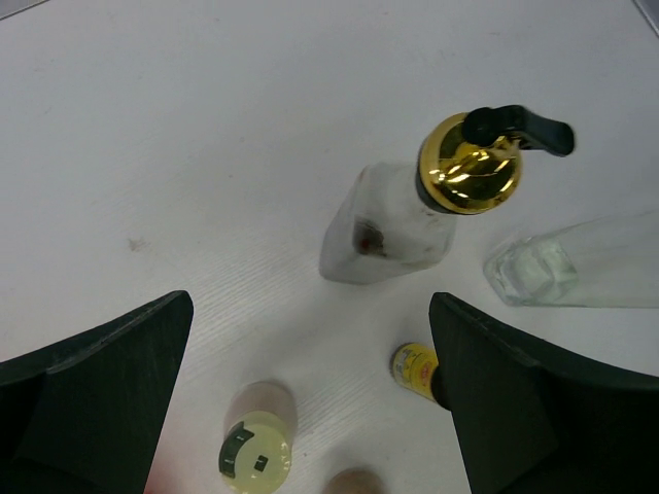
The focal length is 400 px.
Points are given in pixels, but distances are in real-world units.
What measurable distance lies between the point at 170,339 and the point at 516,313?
364mm

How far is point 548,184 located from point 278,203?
28.5 centimetres

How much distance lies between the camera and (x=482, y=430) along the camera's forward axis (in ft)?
0.331

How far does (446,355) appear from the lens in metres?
0.131

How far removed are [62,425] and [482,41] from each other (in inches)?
19.69

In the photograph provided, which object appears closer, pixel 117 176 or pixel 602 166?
pixel 117 176

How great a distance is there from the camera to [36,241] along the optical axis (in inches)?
14.16

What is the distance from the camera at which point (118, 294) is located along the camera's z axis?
0.362 m

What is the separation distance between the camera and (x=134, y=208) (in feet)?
1.224

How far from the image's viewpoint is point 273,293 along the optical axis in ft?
1.236

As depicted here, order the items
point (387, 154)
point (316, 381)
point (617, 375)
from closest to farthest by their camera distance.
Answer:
point (617, 375), point (316, 381), point (387, 154)

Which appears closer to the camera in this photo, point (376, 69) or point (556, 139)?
point (556, 139)

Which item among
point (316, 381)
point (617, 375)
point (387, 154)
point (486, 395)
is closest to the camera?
point (617, 375)

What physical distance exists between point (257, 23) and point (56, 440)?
0.432 m

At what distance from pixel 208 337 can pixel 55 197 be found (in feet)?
0.628

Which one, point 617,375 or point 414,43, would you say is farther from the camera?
point 414,43

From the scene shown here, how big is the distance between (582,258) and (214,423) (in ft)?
1.071

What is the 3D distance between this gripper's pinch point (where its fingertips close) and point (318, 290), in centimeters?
23.3

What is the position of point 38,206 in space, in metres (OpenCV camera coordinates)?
(-0.263, -0.043, 0.364)

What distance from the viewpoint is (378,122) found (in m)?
0.411

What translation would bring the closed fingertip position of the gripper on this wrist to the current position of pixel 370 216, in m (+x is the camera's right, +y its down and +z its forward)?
(0.027, -0.035, 0.048)

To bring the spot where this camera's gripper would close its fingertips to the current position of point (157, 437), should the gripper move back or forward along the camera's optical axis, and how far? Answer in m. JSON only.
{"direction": "back", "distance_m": 0.029}

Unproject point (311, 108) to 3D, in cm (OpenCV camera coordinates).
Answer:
(-1.4, -14.6, 40.5)

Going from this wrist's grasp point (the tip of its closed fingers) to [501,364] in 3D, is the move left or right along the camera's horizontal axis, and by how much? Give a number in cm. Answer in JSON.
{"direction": "right", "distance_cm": 4.5}

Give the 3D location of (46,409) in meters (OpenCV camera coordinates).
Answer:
(-0.052, 0.029, 0.074)

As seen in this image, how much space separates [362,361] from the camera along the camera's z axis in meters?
0.378

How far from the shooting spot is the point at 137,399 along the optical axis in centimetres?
10.8
